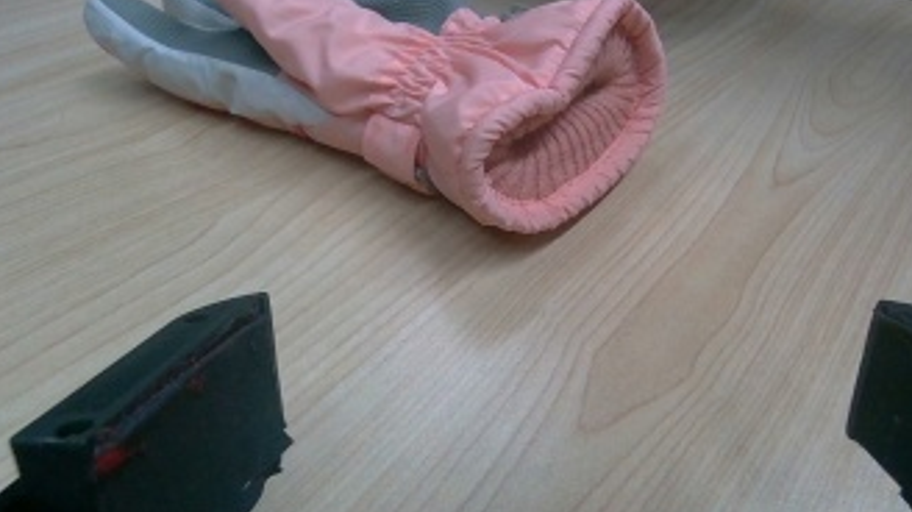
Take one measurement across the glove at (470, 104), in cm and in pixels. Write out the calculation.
Physical span ≈ 19.0 cm
Opposite edges: (148, 76), (655, 121)
Span in pixels = √((655 − 148)² + (121 − 76)²) = 509 px
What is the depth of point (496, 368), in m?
0.152
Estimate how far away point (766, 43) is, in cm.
30.0
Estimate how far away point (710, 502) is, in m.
0.128
